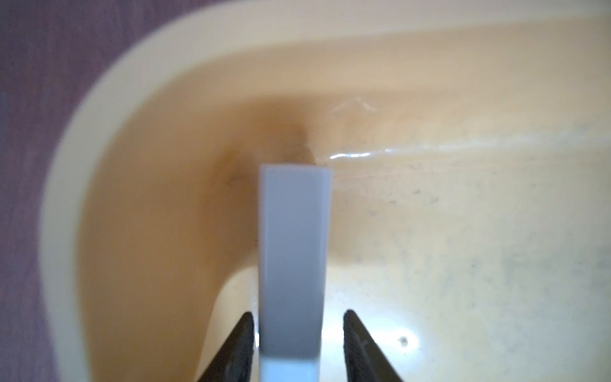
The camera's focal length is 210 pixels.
Let me know the depth of the surface at <460, 228>.
(1) 11.6 cm
(2) 24.3 cm
-> (1)
Estimate the true distance between the surface at <466, 149> and the surface at <530, 223>.
(1) 10.2 cm
(2) 2.7 cm
(3) 5.3 cm
-> (3)
How far off is the surface at <437, 357> from whoever took this picture?
(1) 3.2 cm
(2) 25.5 cm
(3) 12.8 cm
(4) 6.4 cm
-> (3)
